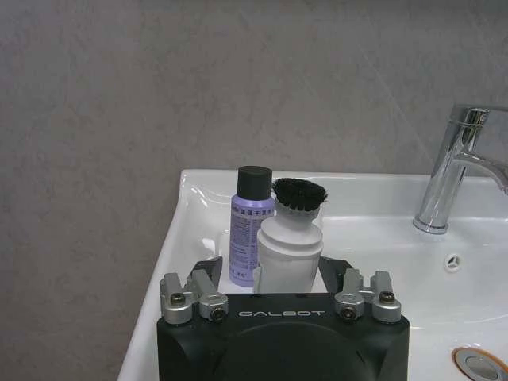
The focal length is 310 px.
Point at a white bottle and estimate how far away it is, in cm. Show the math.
Location: (290, 241)
Opposite edges: (258, 246), (321, 252)
Size in the image = √((321 − 258)² + (252 − 246)²) = 63 px
Actual size ≈ 3.6 cm
Distance from the camera = focal length × actual size / size in the image = 310 × 3.6 / 63 = 17.7 cm
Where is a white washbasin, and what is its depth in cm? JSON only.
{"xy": [457, 309], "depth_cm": 45.2}
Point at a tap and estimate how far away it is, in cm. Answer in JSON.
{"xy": [457, 156], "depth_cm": 42.7}
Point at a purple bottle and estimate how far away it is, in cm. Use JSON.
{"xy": [251, 202], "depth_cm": 29.8}
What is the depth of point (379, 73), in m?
0.47
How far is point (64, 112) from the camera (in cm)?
43.6
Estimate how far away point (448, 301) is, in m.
0.45
